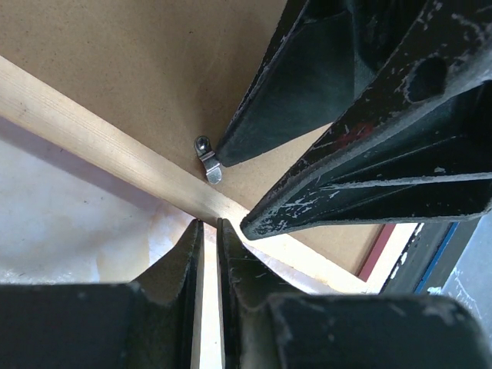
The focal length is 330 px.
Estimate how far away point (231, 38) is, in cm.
14.2
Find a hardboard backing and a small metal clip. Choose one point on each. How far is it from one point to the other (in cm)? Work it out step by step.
Hardboard backing: pixel (153, 61), depth ~ 12.6 cm
Small metal clip: pixel (203, 146), depth ~ 14.7 cm
Offset in the image plane ~ 3.5 cm
Depth offset = 14.7 - 12.6 = 2.1 cm
Distance = sqrt(offset in the image plane**2 + depth offset**2) = sqrt(3.5**2 + 2.1**2) = 4.1 cm
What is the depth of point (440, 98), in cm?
6.6
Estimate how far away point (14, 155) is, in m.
0.12
